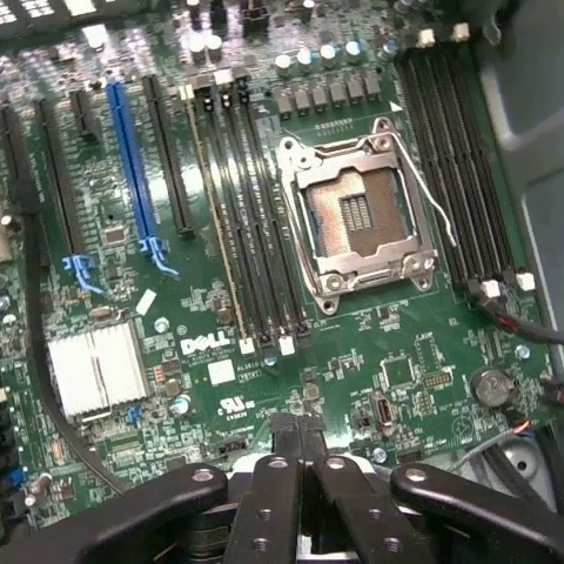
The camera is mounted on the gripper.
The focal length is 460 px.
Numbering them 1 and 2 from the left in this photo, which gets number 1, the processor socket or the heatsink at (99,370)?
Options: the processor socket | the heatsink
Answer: the heatsink
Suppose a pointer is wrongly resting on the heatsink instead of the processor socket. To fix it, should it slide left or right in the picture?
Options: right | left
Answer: right
